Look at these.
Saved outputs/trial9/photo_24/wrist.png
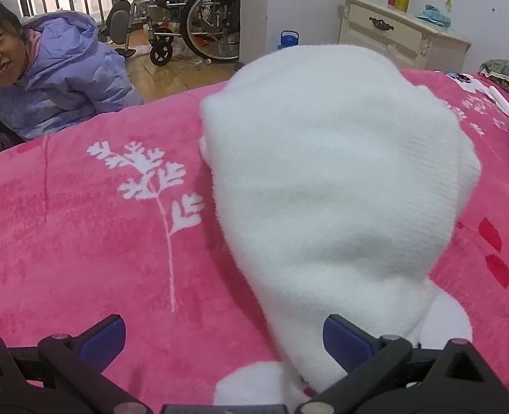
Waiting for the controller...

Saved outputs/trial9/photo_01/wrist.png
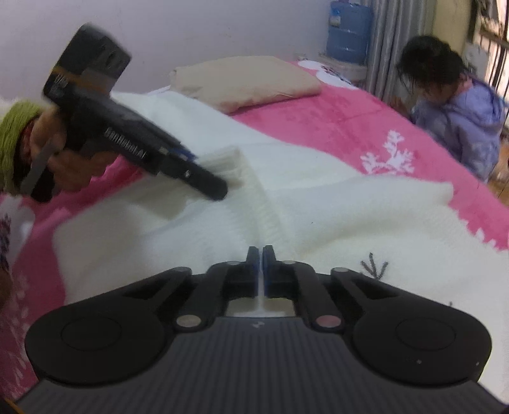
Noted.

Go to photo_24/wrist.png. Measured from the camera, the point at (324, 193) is two hundred three millimetres away.
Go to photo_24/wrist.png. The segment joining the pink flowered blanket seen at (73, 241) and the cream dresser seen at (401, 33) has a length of one thousand four hundred seventy-six millimetres.
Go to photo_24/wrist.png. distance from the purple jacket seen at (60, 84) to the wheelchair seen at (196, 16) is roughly one thousand two hundred sixty-three millimetres
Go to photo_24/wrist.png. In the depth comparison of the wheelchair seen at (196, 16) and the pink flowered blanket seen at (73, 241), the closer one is the pink flowered blanket.
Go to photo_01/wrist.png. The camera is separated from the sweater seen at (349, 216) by one hundred ninety-six millimetres.
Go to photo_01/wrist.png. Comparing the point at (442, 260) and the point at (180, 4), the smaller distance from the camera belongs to the point at (442, 260).
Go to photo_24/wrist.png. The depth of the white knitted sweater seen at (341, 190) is two hundred one millimetres.
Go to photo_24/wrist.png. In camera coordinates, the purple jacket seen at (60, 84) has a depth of six hundred fifty-six millimetres.
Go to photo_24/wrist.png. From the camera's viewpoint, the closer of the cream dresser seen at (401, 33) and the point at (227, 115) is the point at (227, 115).
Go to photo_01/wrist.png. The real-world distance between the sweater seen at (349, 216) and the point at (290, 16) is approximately one thousand three hundred fifty-three millimetres.
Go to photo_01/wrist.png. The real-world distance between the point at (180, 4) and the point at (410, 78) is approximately one thousand eighteen millimetres.
